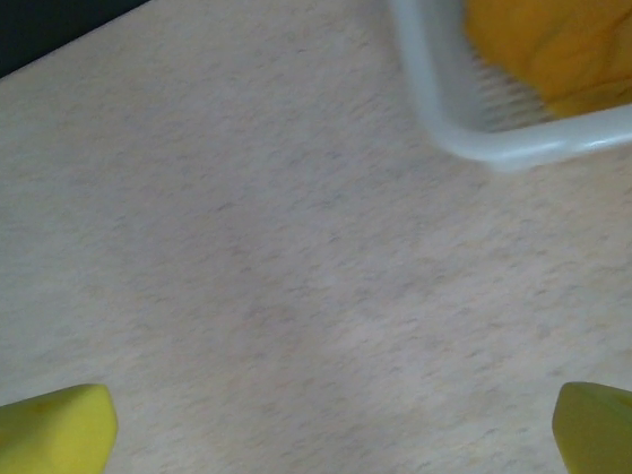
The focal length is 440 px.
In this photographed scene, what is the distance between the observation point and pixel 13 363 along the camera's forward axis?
397 millimetres

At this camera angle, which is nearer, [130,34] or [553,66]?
[553,66]

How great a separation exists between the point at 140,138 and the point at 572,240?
1.250ft

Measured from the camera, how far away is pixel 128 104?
45.3cm

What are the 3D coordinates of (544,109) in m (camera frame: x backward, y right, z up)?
(-0.302, 0.158, 0.089)

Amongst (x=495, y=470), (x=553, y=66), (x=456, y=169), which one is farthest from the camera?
(x=456, y=169)

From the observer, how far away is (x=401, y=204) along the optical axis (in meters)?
0.323

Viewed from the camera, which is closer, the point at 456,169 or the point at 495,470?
the point at 495,470

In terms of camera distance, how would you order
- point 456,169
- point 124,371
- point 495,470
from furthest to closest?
point 124,371 > point 456,169 > point 495,470

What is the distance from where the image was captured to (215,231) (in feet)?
1.214

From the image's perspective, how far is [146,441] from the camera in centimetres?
33.1

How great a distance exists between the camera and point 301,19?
413mm

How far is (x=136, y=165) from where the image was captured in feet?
1.388

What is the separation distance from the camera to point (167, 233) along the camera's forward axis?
1.264 ft

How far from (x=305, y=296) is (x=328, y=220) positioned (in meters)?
0.061

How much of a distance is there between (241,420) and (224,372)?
36mm

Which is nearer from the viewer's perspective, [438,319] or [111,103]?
[438,319]

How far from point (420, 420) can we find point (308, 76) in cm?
28.9

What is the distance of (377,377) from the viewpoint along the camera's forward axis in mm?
291

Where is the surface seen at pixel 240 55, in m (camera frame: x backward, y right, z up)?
(-0.423, -0.072, 0.172)

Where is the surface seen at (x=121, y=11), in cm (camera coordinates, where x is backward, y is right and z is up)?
(-50.2, -21.9, 25.3)

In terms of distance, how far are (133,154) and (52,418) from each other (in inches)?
15.44

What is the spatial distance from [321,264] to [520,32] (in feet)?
0.678
